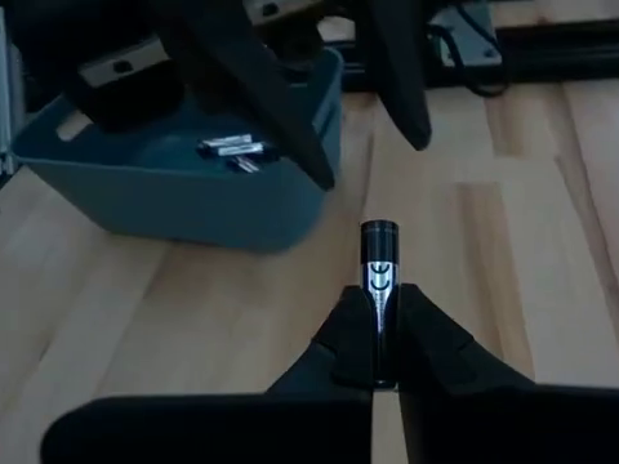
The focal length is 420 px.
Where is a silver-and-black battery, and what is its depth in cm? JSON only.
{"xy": [378, 231], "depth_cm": 10.7}
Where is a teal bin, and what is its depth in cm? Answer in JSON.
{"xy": [136, 178], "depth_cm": 23.6}
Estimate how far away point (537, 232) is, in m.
0.26
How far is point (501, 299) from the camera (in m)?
0.23
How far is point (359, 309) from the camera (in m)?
0.09
